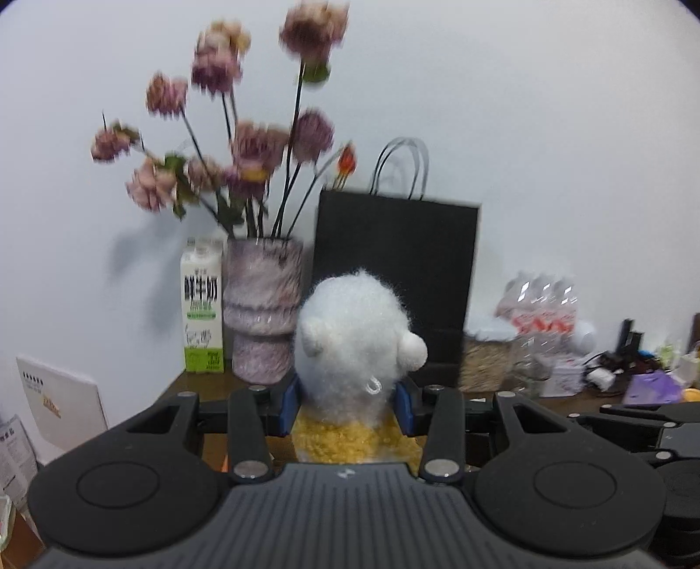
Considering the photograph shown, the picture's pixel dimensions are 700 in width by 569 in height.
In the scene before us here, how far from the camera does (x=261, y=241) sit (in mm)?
469

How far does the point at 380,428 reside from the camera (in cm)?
13.3

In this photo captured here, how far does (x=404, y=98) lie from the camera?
1.769ft

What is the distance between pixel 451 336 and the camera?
0.514 m

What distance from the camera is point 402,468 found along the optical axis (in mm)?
61

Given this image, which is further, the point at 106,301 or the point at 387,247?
the point at 106,301

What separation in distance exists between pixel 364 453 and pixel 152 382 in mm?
715

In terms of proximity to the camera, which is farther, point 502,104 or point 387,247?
point 502,104

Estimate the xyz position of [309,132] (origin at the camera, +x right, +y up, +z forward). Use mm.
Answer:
(-49, 206, 383)

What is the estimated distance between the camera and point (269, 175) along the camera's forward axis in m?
0.399

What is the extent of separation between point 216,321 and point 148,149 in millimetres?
399

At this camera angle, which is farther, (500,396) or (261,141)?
(261,141)

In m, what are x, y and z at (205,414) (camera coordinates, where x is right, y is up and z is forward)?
(-0.046, -0.039, 0.093)

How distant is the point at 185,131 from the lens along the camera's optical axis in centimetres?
54.1

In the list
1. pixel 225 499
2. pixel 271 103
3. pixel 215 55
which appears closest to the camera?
pixel 225 499

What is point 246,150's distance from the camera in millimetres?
356

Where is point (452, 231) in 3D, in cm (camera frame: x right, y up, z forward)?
(16.1, 9.5, 48.1)

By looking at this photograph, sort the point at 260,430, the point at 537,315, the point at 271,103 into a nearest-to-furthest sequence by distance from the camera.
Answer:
the point at 260,430 < the point at 271,103 < the point at 537,315

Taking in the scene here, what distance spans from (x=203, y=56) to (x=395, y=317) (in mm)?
383

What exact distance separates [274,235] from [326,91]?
1.005 ft

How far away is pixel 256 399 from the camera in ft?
0.336

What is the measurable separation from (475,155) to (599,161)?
0.355m

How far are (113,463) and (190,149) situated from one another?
2.116 ft
